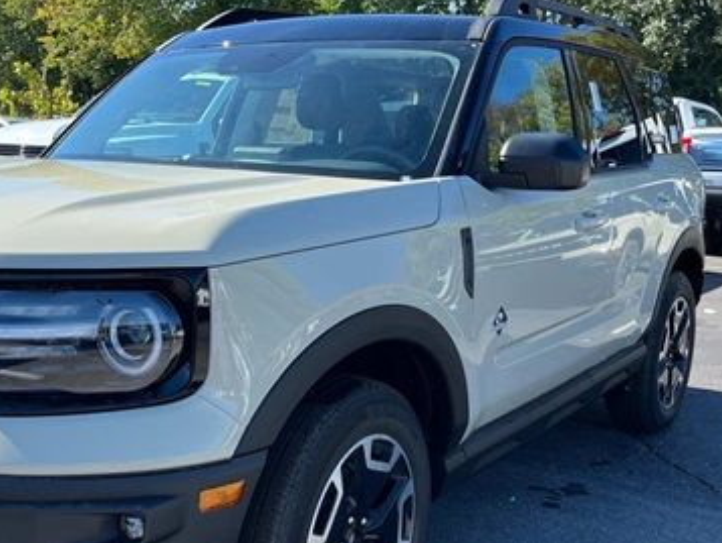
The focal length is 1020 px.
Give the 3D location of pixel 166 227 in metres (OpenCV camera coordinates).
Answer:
(-0.44, -0.10, 2.29)

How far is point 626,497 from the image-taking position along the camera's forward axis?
452 cm

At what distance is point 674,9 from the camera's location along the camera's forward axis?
2222 cm

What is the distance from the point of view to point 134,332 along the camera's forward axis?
2175 millimetres

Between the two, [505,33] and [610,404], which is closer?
[505,33]

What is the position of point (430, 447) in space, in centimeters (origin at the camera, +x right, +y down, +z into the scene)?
(22, 57, 331)

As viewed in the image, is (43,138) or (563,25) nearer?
(563,25)

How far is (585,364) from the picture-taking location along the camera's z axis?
4.31 m

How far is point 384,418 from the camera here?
112 inches

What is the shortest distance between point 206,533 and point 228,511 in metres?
0.08

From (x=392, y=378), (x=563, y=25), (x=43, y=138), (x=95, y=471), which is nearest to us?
(x=95, y=471)

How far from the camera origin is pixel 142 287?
221 centimetres

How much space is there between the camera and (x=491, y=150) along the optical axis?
3.47 metres

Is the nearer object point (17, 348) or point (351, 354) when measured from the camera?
point (17, 348)

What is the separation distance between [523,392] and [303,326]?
148 centimetres

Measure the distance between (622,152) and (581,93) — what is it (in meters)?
0.50

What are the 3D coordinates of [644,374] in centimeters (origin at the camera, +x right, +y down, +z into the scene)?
(138, 51, 516)

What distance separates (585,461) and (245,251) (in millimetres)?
3099

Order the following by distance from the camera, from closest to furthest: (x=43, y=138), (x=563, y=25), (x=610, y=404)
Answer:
(x=563, y=25), (x=610, y=404), (x=43, y=138)

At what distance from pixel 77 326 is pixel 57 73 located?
130 feet

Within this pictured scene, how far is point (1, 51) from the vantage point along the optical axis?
136 feet

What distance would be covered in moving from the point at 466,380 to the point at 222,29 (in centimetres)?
192

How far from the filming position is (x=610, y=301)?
4.48m
